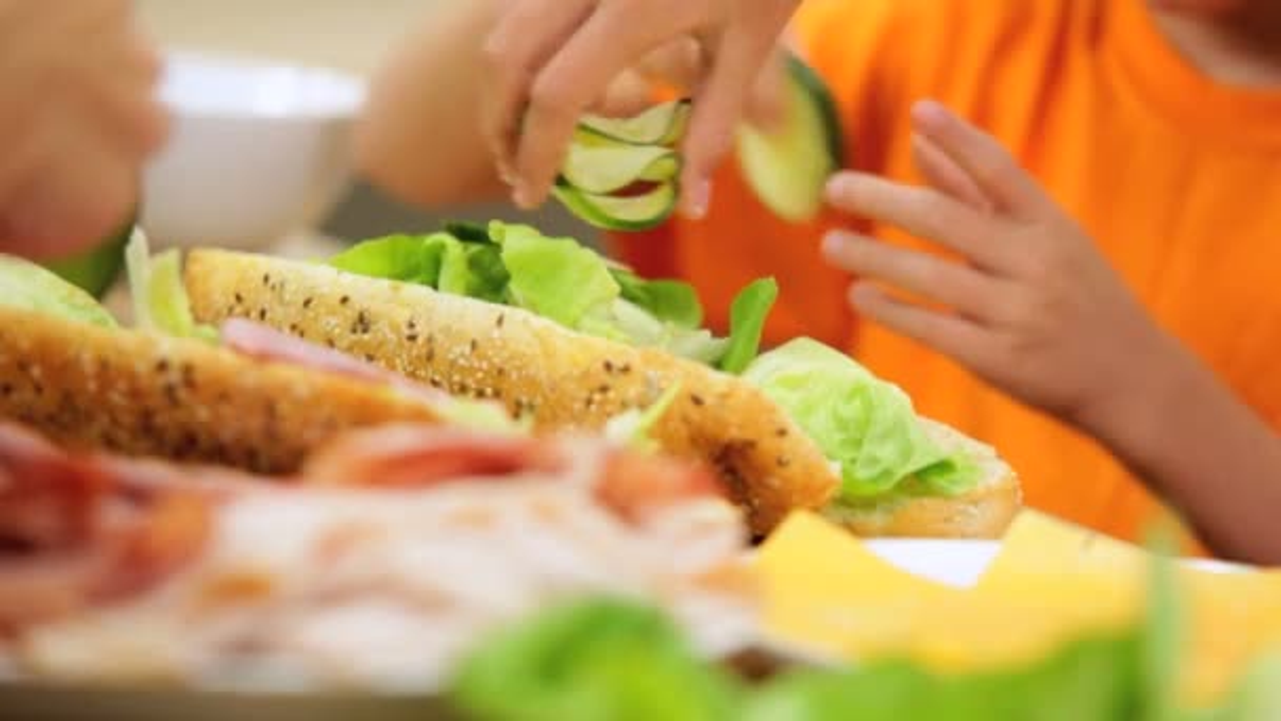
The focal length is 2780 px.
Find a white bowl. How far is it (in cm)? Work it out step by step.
Position in the image: (249, 150)
Endpoints: (142, 220), (359, 81)
Span in the image = √((359 - 142)² + (220 - 81)²) = 258 px
Physical span ≈ 11.8 cm
Depth = focal length × physical span / span in the image = 2780 × 11.8 / 258 = 127.1 cm
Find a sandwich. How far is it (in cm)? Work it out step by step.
Position in the image: (628, 363)
Endpoints: (199, 249), (1014, 490)
Span in the image = √((1014 - 199)² + (490 - 249)²) = 850 px
Physical span ≈ 25.0 cm
Depth = focal length × physical span / span in the image = 2780 × 25.0 / 850 = 81.8 cm
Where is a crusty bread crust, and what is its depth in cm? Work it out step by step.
Position in the image: (527, 372)
Endpoints: (186, 264), (831, 473)
Span in the image = √((831 - 186)² + (473 - 264)²) = 678 px
Physical span ≈ 18.7 cm
Depth = focal length × physical span / span in the image = 2780 × 18.7 / 678 = 76.7 cm
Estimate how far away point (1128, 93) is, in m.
1.296
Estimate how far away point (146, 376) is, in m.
0.625
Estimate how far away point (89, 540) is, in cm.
50.7
